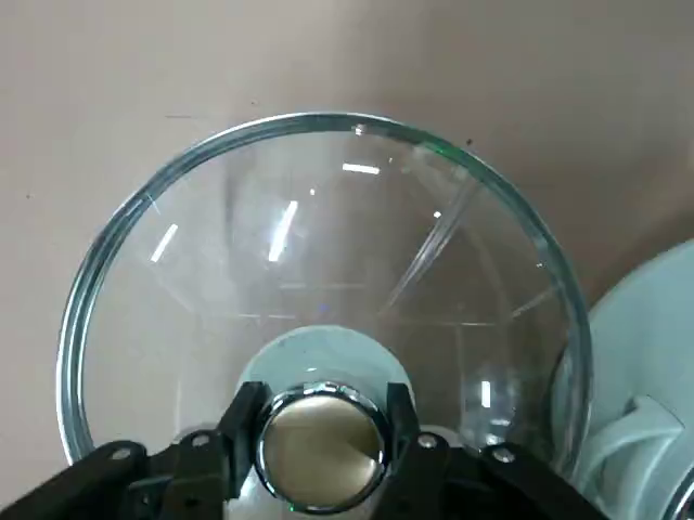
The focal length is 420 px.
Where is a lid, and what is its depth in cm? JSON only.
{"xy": [350, 221], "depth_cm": 24.9}
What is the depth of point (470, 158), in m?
0.19
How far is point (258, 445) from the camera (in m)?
0.13
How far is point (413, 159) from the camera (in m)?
0.22
